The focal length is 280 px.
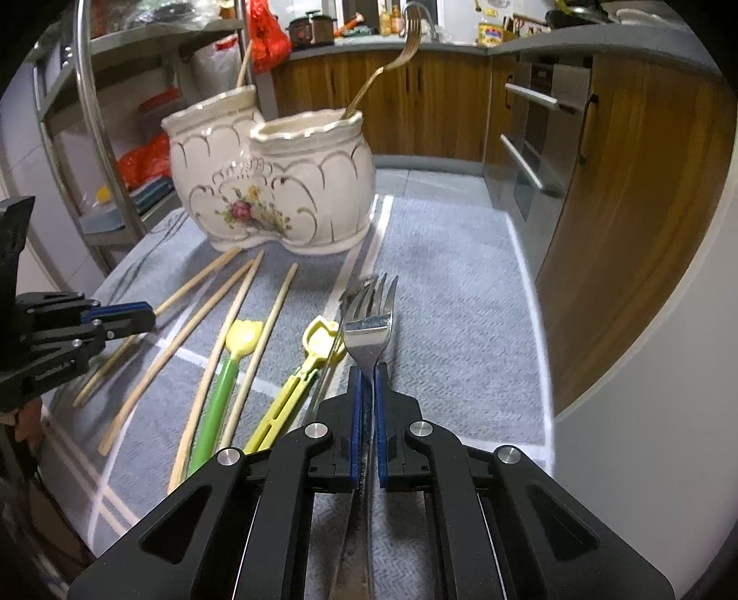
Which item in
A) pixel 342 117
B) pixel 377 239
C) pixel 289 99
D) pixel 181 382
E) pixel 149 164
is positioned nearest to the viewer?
pixel 181 382

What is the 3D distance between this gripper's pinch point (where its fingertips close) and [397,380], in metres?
0.017

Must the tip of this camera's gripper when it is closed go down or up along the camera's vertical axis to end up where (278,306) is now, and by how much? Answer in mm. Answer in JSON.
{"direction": "up", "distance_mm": 36}

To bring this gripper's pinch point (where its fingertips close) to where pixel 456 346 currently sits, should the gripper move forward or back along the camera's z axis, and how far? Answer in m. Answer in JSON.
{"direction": "forward", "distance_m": 0.022}

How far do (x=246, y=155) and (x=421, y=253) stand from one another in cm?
14.8

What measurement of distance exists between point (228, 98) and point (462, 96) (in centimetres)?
147.0

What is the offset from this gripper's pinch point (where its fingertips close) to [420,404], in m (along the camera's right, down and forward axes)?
(0.024, 0.011, 0.001)

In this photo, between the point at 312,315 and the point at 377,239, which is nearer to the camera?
the point at 312,315

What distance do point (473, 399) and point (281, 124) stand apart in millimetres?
231

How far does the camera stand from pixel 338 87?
120.0cm

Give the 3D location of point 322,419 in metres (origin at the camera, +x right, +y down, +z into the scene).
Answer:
(-0.016, 0.038, 0.088)

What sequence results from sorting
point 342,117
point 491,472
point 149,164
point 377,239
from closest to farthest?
point 491,472 → point 342,117 → point 377,239 → point 149,164

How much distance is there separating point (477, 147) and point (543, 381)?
158.1cm

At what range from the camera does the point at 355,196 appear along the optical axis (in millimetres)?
182

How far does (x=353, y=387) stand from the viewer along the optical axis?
0.105 metres

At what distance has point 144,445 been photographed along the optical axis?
4.42 inches

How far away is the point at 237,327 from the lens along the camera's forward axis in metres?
0.166

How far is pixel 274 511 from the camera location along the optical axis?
48mm

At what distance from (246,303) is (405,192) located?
1314 mm

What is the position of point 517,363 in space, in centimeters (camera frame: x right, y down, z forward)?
(8.1, 3.2, 13.9)

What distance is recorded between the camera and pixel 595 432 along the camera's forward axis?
0.615 feet

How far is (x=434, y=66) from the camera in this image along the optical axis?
3.354 ft

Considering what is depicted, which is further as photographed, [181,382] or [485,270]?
[485,270]

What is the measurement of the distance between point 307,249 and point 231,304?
0.070 metres

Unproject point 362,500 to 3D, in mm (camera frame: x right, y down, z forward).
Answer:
(-3, 83, 101)

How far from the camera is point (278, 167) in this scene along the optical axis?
157 millimetres

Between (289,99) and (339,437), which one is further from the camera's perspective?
(289,99)
